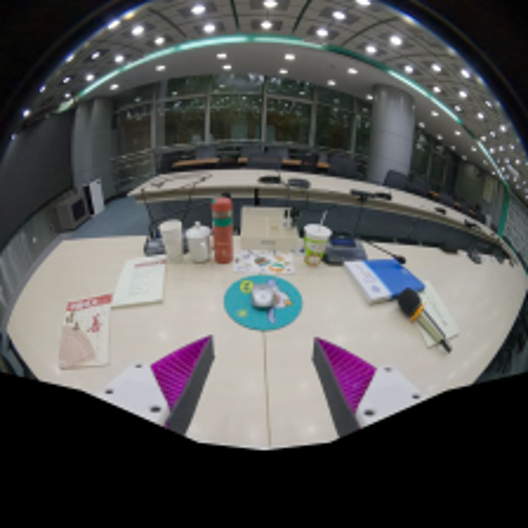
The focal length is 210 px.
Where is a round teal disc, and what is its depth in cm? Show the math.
Location: (236, 300)
Endpoints: (225, 302), (300, 302)
Size in the image = 300 - 225 = 75 px
Actual size ≈ 21.3 cm
Depth = focal length · actual size / size in the image = 210 · 21.3 / 75 = 59.6 cm
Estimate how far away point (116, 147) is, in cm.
363.1
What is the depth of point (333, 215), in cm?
242.3
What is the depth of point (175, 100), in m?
3.43
